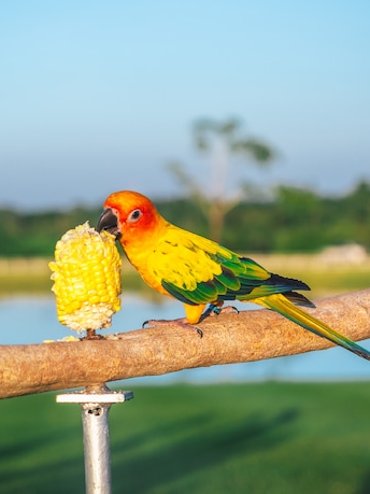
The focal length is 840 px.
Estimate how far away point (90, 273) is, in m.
2.109
